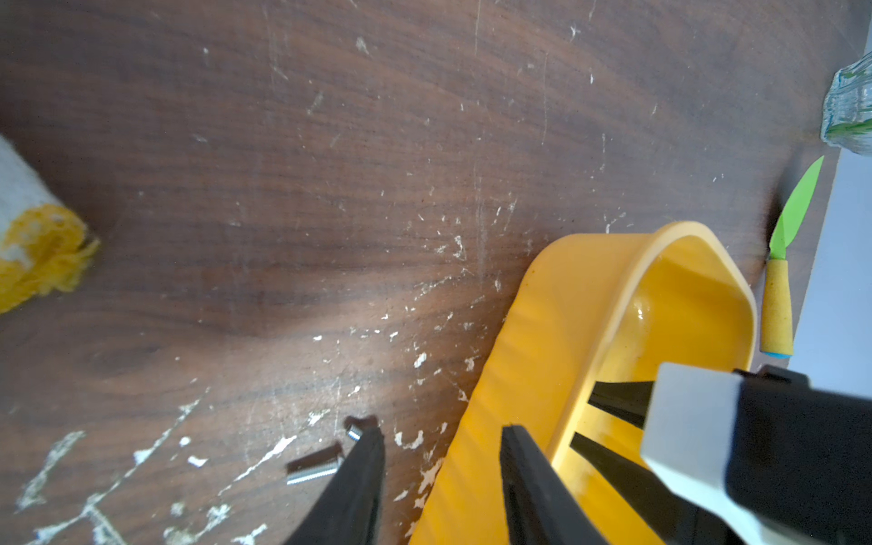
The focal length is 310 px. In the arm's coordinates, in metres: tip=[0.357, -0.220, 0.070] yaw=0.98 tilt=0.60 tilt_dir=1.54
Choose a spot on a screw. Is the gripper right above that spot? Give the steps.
Screw: pixel (304, 472)
Spot straight below the gripper: (379, 366)
Error right in the image ≈ -0.035 m
Error up in the image ≈ -0.038 m
Image right, in the arm's axes = (cos(yaw), sin(yaw)) = (cos(0.98), sin(0.98)) = (0.557, 0.830)
Image up, in the arm's axes = (-sin(yaw), cos(yaw)) = (-0.830, 0.557)
Move = error right · image right + error up · image up = -0.035 · (0.557, 0.830) + (-0.038) · (-0.830, 0.557) = (0.012, -0.050) m
Target = tip + move = (0.357, -0.220) + (0.012, -0.050) = (0.369, -0.270) m
Distance to move = √(0.012² + (-0.050)²) = 0.051 m
Lined up (within 0.02 m)? 0.051 ≥ 0.02, so no
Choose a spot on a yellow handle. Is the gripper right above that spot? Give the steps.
Yellow handle: pixel (776, 320)
Spot straight below the gripper: (379, 366)
Error right in the image ≈ 0.445 m
Error up in the image ≈ -0.045 m (measured parallel to the ground, though from here the point appears above the landing spot)
Image right, in the arm's axes = (cos(yaw), sin(yaw)) = (cos(0.98), sin(0.98)) = (0.557, 0.830)
Image up, in the arm's axes = (-sin(yaw), cos(yaw)) = (-0.830, 0.557)
Move = error right · image right + error up · image up = 0.445 · (0.557, 0.830) + (-0.045) · (-0.830, 0.557) = (0.285, 0.344) m
Target = tip + move = (0.357, -0.220) + (0.285, 0.344) = (0.642, 0.124) m
Distance to move = √(0.285² + 0.344²) = 0.447 m
Lined up (within 0.02 m)? 0.447 ≥ 0.02, so no
